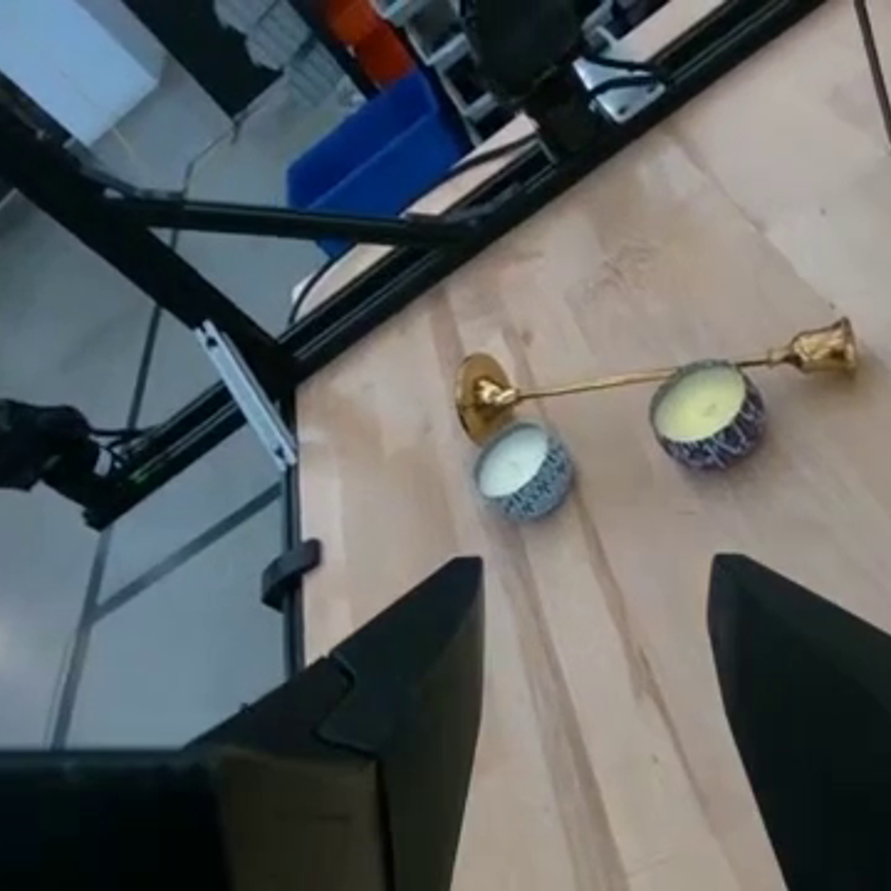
<question>Is the gripper's fingertip position short of the gold candle stick holder seen at [820, 350] after moving 200 millimetres forward?</question>
<answer>Yes.</answer>
<question>How should the patterned candle tin seen at [709, 454] be displaced, using the camera's left/right, up/down and forward/back directions, so that it sits where the gold candle stick holder seen at [820, 350] is? Answer in mm. Count right and down and forward as positive.</question>
<answer>[59, -57, -7]</answer>
